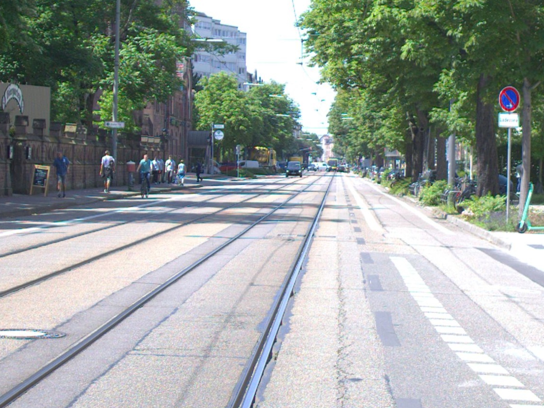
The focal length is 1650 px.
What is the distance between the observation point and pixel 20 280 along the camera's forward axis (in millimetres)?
20192

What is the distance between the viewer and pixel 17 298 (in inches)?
700

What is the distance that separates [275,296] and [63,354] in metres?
5.92

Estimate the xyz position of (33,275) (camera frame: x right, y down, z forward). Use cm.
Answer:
(-306, 92, 2127)

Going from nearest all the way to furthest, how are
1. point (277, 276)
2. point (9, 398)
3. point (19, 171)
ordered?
point (9, 398)
point (277, 276)
point (19, 171)

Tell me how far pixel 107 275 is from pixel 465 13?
20.4m

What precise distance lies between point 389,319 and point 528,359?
313cm

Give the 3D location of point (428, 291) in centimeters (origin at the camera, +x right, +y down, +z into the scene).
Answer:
(194, 108, 2050)

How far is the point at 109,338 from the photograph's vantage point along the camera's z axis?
564 inches

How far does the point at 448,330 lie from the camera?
1555 cm

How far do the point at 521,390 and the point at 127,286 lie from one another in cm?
871

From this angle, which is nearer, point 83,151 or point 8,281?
point 8,281

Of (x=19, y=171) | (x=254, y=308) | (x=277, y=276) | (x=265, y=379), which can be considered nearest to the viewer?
(x=265, y=379)

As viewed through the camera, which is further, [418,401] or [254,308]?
[254,308]

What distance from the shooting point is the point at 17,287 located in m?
19.3

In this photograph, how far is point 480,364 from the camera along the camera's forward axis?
42.3ft

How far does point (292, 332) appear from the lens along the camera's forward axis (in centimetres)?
1511

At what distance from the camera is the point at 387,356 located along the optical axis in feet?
43.2

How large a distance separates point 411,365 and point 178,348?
6.57ft

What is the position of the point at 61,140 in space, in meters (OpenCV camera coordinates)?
(-8.29, -2.49, 65.26)

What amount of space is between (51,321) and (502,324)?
4442mm

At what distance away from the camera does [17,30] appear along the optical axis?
67131 millimetres

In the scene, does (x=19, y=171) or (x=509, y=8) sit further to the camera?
(x=19, y=171)
